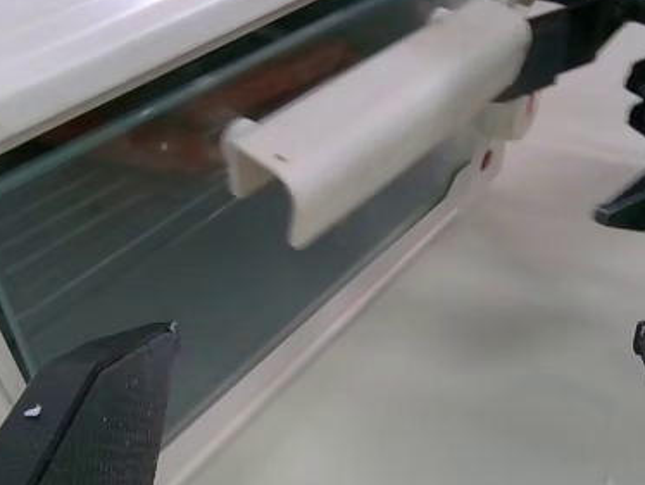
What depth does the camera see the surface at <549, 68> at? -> approximately 24.6 centimetres
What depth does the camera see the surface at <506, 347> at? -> approximately 32.5 centimetres
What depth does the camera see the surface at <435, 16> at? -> approximately 22.8 centimetres
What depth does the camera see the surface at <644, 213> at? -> approximately 19.1 centimetres
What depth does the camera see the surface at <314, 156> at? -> approximately 17.5 centimetres
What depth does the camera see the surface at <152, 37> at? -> approximately 16.7 centimetres
